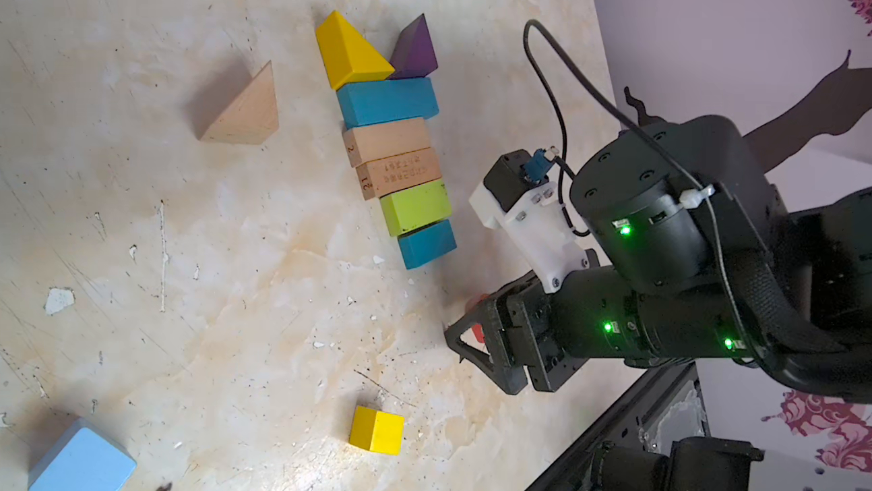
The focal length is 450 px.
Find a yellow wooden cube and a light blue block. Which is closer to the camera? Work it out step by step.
Yellow wooden cube: pixel (375, 429), depth ≈ 29.8 cm
Light blue block: pixel (83, 471), depth ≈ 19.6 cm
Comparison: 19.6 < 29.8
Closer to the camera: light blue block
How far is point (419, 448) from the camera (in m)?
0.351
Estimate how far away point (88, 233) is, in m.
0.232
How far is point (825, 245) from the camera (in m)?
0.218
